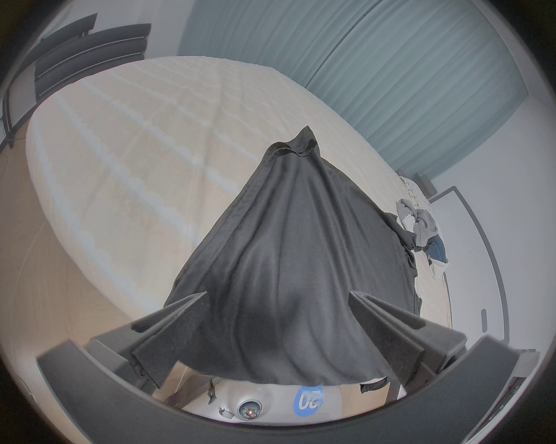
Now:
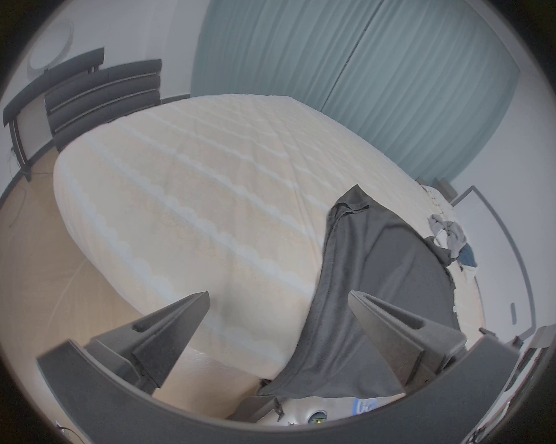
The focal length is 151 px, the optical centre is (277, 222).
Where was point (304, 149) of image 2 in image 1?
[249, 102]
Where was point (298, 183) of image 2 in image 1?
[215, 123]
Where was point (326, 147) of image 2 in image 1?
[282, 107]
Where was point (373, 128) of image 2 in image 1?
[359, 112]
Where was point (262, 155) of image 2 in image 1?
[190, 100]
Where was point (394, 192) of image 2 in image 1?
[357, 166]
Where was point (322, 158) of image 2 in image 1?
[267, 112]
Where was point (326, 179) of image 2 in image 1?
[258, 127]
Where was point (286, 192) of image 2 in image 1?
[195, 128]
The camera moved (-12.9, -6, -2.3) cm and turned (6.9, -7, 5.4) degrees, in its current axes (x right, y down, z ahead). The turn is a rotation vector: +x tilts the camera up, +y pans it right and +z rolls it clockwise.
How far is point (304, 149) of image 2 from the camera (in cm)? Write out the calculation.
In image 1: (249, 102)
Lens distortion: too large to triangulate
Estimated depth ≈ 38.1 cm
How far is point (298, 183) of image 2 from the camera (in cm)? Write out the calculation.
In image 1: (215, 123)
Lens distortion: too large to triangulate
Estimated depth ≈ 27.0 cm
